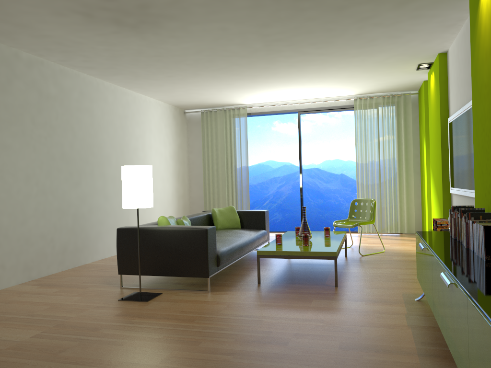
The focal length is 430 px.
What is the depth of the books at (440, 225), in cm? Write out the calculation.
Edge pixels: (432, 224), (449, 224)
True size: about 19.7 cm
Size in the image = 449 - 432 = 17 px
Distance = focal length * true size / size in the image = 430 * 19.7 / 17 = 498.3 cm
